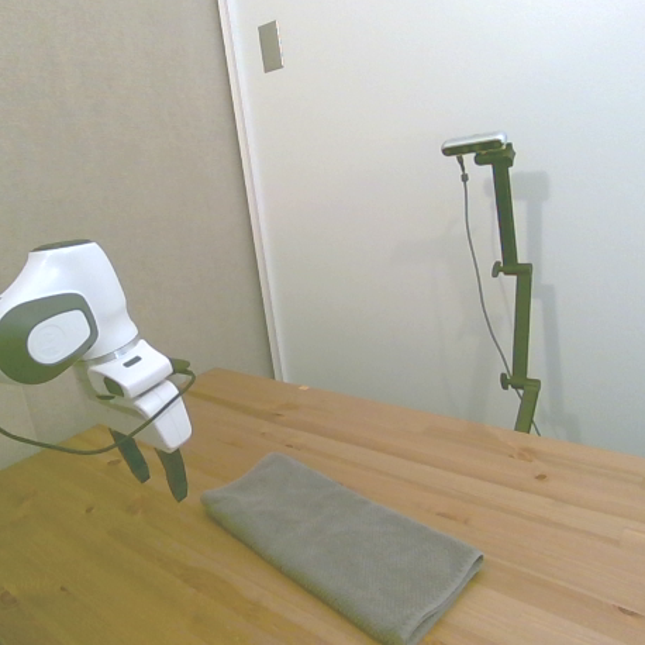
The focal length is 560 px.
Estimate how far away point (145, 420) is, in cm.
66.2
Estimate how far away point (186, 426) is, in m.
0.66
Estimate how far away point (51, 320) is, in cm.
56.8
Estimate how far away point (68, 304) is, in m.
0.59
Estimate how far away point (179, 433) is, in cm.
65.5
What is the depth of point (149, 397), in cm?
63.7
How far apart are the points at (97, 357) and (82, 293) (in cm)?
8.3
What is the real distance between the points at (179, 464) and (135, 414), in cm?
9.1
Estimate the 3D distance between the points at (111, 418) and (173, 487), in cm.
12.2
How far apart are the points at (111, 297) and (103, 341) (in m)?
0.05
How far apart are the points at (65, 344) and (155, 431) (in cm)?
15.1
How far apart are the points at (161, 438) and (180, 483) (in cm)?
10.1
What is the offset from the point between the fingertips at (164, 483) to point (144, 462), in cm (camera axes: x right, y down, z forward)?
-3.3, -2.2, 2.3
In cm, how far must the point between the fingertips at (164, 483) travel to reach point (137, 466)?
4.7
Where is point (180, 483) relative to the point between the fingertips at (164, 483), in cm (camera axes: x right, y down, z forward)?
3.1, -1.3, -4.0
